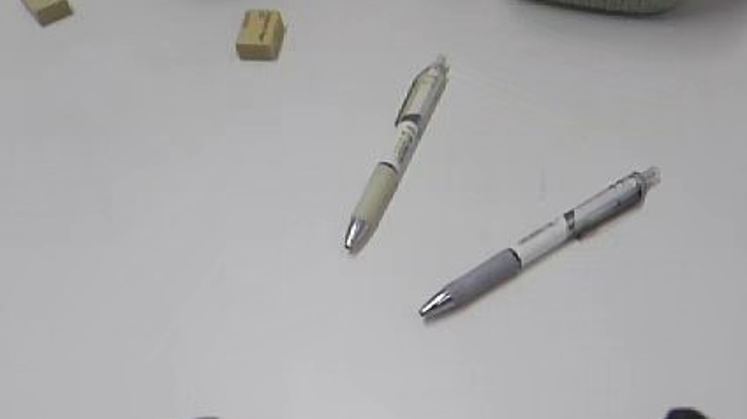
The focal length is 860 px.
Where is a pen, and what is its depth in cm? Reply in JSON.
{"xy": [624, 192], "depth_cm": 42.1}
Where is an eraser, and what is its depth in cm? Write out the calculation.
Pixel: (261, 32)
Endpoints: (240, 35), (284, 35)
Span in the image = 284 - 240 = 44 px
Actual span ~ 2.5 cm
Depth = focal length * actual span / span in the image = 860 * 2.5 / 44 = 48.9 cm
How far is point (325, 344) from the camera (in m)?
0.386
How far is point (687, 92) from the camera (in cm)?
47.1
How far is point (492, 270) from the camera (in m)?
0.397
